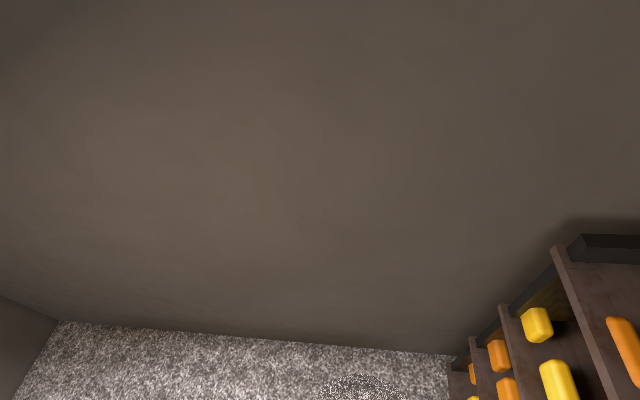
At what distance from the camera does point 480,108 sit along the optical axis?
1.849 ft

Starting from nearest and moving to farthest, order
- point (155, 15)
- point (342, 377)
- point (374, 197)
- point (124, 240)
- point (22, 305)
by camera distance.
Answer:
point (155, 15) < point (374, 197) < point (124, 240) < point (342, 377) < point (22, 305)

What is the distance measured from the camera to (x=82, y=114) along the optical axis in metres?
0.680

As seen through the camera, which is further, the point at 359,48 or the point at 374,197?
the point at 374,197

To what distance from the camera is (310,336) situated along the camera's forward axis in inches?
73.70

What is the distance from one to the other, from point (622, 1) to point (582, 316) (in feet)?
1.980

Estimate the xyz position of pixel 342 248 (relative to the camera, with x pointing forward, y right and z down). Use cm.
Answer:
(101.0, 7.3, 15.8)

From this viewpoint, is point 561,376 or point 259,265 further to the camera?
point 259,265

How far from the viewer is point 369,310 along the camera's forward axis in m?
1.423

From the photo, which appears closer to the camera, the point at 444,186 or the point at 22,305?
the point at 444,186

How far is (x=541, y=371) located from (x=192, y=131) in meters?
1.179

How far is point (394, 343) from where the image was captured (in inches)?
70.62

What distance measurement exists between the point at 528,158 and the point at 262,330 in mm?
1710

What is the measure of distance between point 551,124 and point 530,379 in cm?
80.3

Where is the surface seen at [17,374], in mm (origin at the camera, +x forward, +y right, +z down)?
(2006, -1954, 1127)

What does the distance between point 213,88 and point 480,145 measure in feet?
1.767

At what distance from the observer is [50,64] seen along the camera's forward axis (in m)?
0.590

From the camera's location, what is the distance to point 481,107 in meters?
0.562

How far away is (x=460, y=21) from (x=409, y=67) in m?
0.094

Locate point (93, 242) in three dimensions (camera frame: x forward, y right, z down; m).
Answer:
(1.179, -0.860, 0.161)

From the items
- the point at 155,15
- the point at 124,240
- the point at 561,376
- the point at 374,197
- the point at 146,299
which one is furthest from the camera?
the point at 146,299

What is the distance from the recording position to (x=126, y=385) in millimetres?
1956

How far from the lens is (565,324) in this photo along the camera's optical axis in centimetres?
102.4
